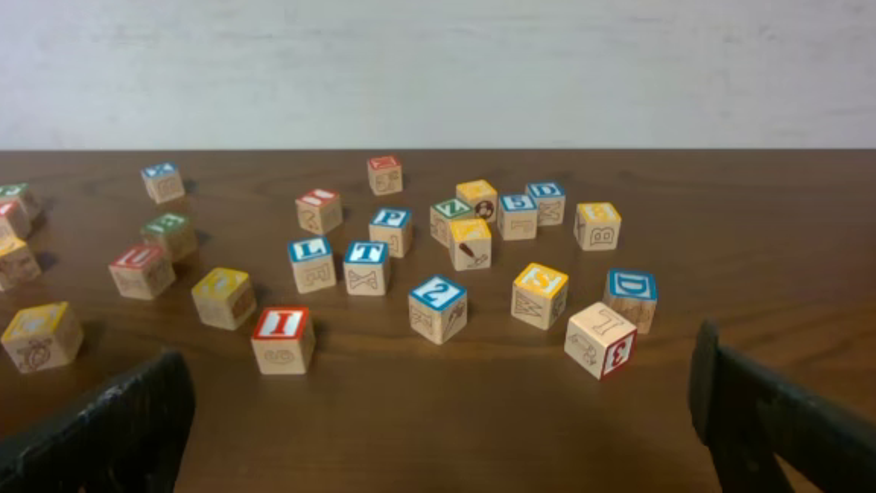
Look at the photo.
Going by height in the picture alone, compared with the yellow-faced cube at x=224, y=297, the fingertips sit lower.
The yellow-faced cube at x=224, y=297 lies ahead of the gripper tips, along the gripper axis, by 0.211 meters.
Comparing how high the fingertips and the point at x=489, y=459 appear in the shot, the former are higher.
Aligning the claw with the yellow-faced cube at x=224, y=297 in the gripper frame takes 0.148 meters to the left and 0.119 meters down.
